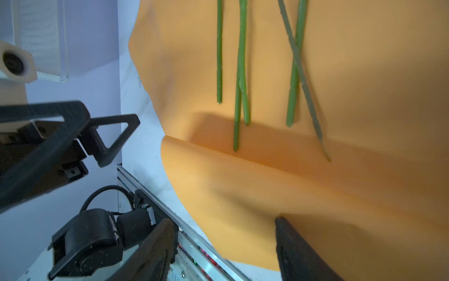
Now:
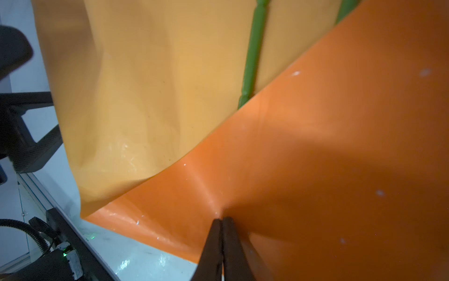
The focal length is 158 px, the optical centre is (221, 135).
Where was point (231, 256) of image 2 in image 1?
on the gripper
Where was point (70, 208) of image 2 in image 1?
[148, 182]
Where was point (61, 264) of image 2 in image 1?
[144, 211]
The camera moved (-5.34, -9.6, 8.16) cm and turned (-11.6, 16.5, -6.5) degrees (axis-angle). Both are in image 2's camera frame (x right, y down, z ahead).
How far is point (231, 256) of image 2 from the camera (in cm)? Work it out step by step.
In image 1: it moves with the camera, so can't triangulate
Estimated depth ≈ 6.5 cm
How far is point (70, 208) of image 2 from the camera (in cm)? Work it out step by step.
In image 1: (148, 182)
Lens distortion: small, but non-square pixels can throw off triangulation
Estimated depth ≈ 23.5 cm
